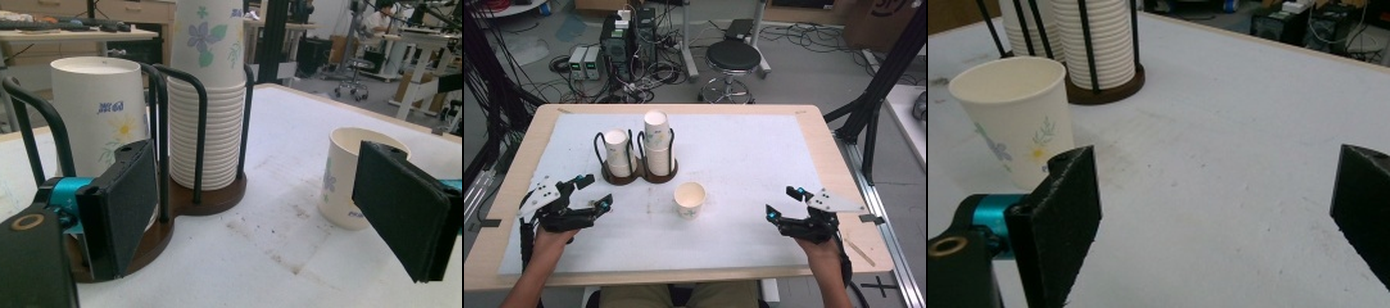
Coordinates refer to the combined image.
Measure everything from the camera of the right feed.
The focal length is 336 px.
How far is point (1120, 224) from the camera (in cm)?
23.2
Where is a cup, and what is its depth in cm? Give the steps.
Position in the image: (1013, 116)
Opposite edges: (984, 139), (1063, 82)
Size in the image = √((1063 - 984)² + (139 - 82)²) = 97 px
Physical size ≈ 6.5 cm
Depth = focal length × physical size / size in the image = 336 × 6.5 / 97 = 22.5 cm
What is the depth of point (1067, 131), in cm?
24.3
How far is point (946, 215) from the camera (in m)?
0.239
